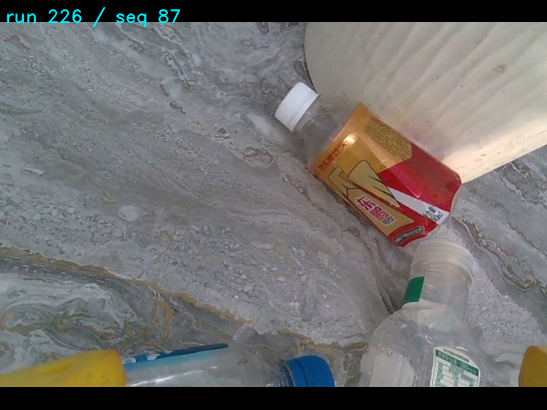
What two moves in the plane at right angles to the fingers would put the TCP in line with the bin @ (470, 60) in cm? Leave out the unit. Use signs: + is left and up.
[-8.3, +5.9]
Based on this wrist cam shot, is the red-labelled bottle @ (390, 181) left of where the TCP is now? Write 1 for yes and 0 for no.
0
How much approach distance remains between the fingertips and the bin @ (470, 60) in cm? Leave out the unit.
16.6
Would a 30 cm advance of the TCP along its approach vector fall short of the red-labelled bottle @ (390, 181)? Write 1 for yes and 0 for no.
0
